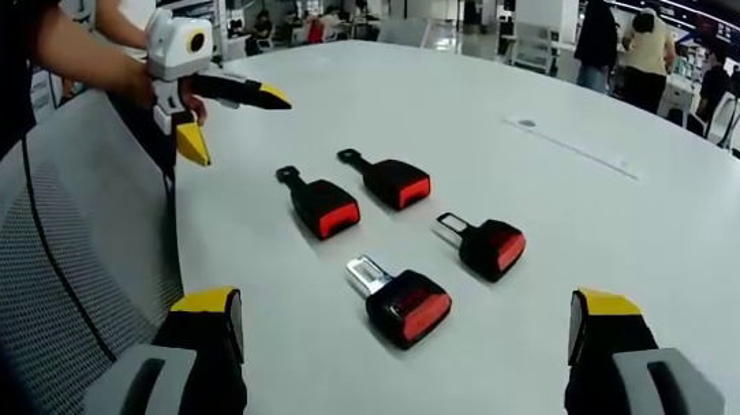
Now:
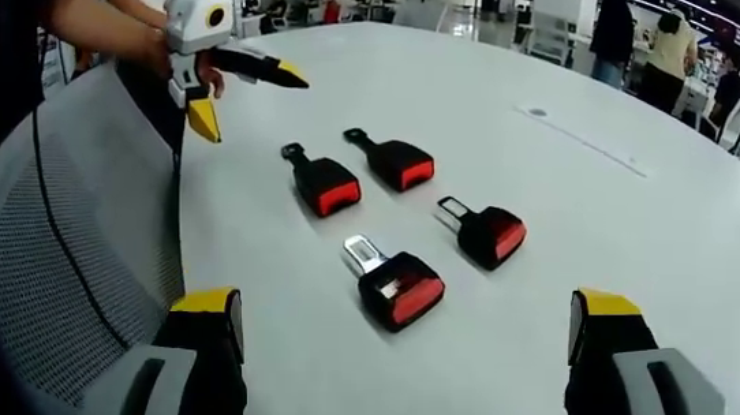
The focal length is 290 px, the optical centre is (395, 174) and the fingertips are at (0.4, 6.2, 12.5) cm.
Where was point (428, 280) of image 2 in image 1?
[435, 296]
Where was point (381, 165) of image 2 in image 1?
[378, 185]
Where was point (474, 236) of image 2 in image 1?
[475, 250]
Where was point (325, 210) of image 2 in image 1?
[325, 233]
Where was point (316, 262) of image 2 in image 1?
[319, 285]
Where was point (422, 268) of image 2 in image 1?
[428, 284]
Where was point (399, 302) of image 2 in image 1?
[409, 319]
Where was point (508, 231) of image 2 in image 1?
[508, 242]
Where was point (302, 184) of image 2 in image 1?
[300, 208]
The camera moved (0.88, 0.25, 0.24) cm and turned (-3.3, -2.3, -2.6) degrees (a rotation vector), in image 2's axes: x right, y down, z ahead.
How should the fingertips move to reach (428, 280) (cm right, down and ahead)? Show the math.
Match in image 1: (435, 296)
Lens distortion: small
Without the rotation = (435, 296) rotated by (3.3, 2.3, 2.6) degrees = (441, 279)
Shift in x = 441 - 428 = 13 px
Pixels from centre = 441 - 395 = 46 px
Depth = (focal length × move right - pixels from centre × move ahead) / shift = (290 × 0.88 - 46 × 0.24) / 13 = (255.2 - 11.04) / 13 = 244.16 / 13 = 18.8 cm
Right of the camera ≈ 2.2 cm
Down from the camera ≈ 7.3 cm
From the fingertips = (right, down, depth) - fingertips = (2.2, 7.3, 18.8) - (0.4, 6.2, 12.5) = (1.8, 1.1, 6.3) cm
If I closed now, would that point be between the fingertips? no
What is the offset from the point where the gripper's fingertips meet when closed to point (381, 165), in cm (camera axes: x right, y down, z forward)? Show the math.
Match in image 1: (378, 185)
Lens distortion: small
Without the rotation = (378, 185) rotated by (3.3, 2.3, 2.6) degrees = (390, 168)
Shift in x = 390 - 381 = 9 px, too small to triangulate
Depth by eye ≈ 33.0 cm
Right of the camera = (x - centre x) × depth / focal length = (381 - 395) × 33.0 / 290 = -1.6 cm
Down from the camera = (y - centre y) × depth / focal length = (165 - 174) × 33.0 / 290 = -1.0 cm
From the fingertips = (right, down, depth) - fingertips = (-1.6, -1.0, 33.0) - (0.4, 6.2, 12.5) = (-2.0, -7.2, 20.5) cm
If I closed now, would that point be between the fingertips? no
